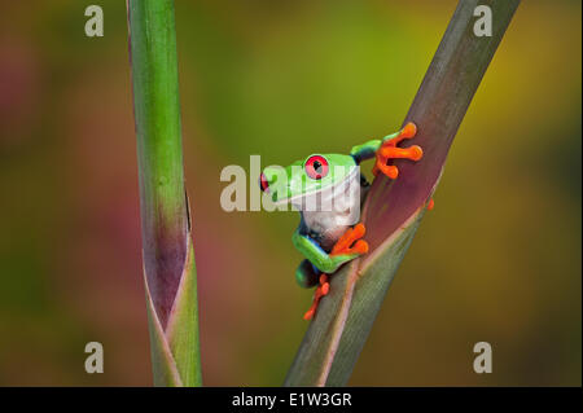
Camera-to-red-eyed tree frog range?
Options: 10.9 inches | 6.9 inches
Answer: 10.9 inches
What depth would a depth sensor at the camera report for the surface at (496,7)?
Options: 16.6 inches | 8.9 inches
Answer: 8.9 inches
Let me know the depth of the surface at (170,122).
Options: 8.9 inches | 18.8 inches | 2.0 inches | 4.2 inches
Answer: 8.9 inches
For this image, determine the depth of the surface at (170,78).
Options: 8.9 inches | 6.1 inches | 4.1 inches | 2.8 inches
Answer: 8.9 inches
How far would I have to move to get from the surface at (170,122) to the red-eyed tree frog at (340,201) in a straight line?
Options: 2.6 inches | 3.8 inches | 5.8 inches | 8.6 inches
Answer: 2.6 inches
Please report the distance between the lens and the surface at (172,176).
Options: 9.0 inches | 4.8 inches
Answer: 9.0 inches
